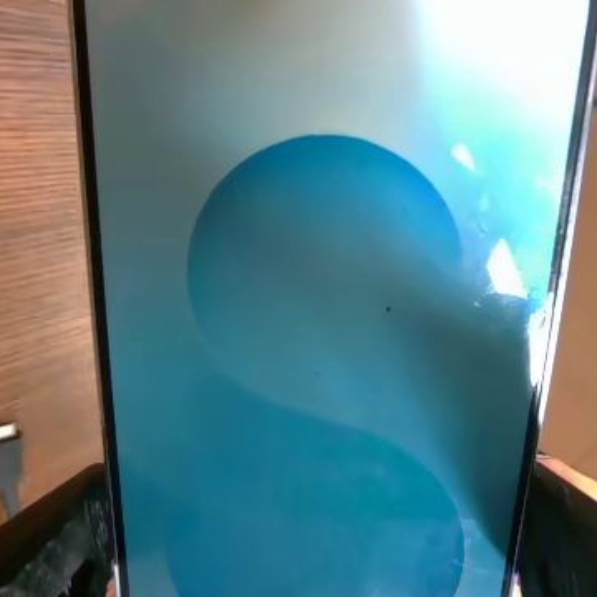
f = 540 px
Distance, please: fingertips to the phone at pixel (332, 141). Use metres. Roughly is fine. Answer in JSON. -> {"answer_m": 0.06}
